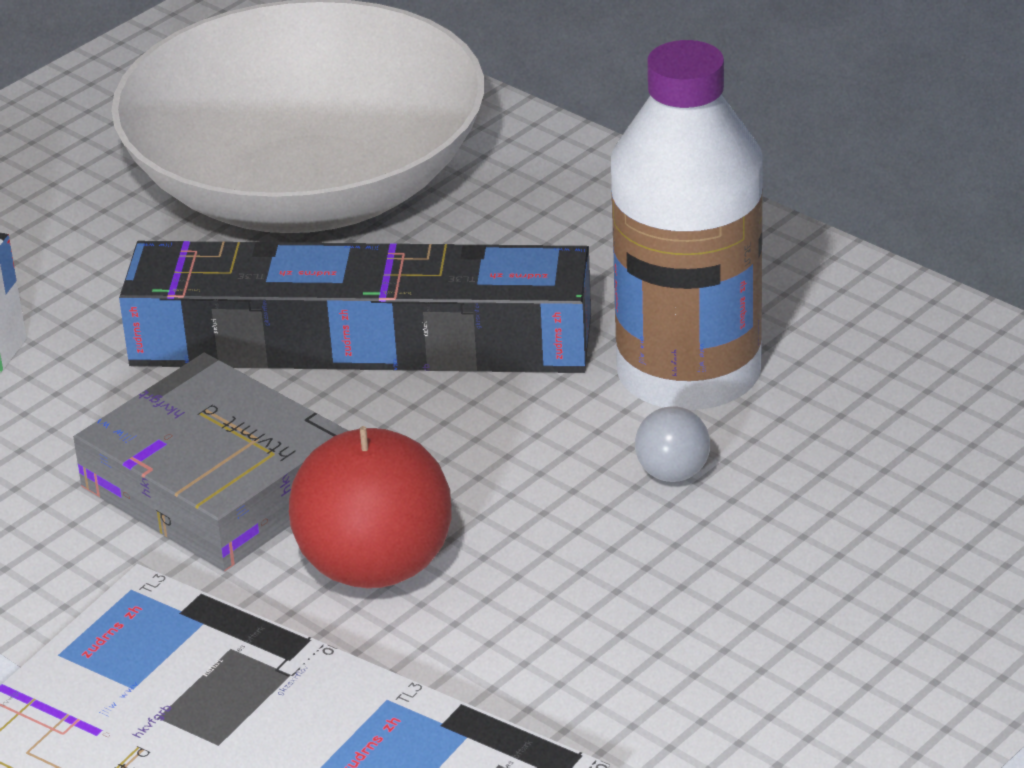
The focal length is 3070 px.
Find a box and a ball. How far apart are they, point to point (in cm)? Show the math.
Box: pixel (359, 306), depth ≈ 128.6 cm
Ball: pixel (672, 444), depth ≈ 121.8 cm
Gap across the image ≈ 13.9 cm
Depth gap = 128.6 - 121.8 = 6.8 cm
Straight-line distance = √(gap across the image² + depth gap²) = √(13.9² + 6.8²) = 15.5 cm
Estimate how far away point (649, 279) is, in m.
1.241
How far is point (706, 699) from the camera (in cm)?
113.5
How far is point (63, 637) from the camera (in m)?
1.162
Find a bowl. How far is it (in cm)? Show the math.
Pixel: (299, 112)
Edge pixels: (113, 116), (475, 116)
Size in pixels = 475 - 113 = 362 px
Physical size ≈ 16.4 cm
Distance from the camera = focal length × physical size / size in pixels = 3070 × 16.4 / 362 = 139.1 cm
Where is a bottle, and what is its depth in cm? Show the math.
Pixel: (687, 238)
Edge pixels: (687, 40), (687, 408)
Size in pixels = 408 - 40 = 368 px
Physical size ≈ 15.7 cm
Distance from the camera = focal length × physical size / size in pixels = 3070 × 15.7 / 368 = 131.0 cm
